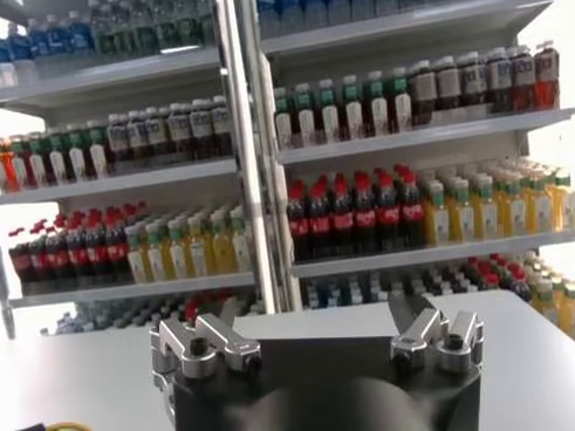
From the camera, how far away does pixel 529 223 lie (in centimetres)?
111.3

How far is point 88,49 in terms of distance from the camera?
4.231ft

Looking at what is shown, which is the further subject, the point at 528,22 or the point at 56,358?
the point at 528,22

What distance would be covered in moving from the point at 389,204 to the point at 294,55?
0.563 meters

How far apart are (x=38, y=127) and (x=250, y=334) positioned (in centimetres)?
176.1

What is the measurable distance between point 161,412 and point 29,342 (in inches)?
17.58

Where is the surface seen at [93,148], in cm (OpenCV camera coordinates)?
(-63.0, -21.8, 128.8)

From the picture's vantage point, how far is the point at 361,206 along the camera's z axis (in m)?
1.178

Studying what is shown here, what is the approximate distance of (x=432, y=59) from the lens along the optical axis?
1.404 m

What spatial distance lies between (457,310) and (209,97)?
3.938 feet

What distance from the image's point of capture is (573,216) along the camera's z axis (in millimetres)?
1085

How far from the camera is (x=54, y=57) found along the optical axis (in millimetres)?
1309

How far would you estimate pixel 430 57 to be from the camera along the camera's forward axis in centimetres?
140.2

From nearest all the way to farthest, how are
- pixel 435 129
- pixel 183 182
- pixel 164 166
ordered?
pixel 435 129 < pixel 164 166 < pixel 183 182

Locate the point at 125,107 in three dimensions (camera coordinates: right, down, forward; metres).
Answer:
(-0.633, -0.425, 1.554)

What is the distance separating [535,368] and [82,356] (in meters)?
0.666

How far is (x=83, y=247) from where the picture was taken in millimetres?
1324

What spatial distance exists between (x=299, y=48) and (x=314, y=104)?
173 millimetres

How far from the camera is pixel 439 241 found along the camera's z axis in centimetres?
115.4

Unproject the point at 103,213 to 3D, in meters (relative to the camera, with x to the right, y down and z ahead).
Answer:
(-0.744, -0.007, 1.605)

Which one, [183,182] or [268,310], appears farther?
[183,182]

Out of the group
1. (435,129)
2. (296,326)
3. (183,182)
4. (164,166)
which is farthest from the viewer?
(183,182)

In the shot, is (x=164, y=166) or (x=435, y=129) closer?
(x=435, y=129)
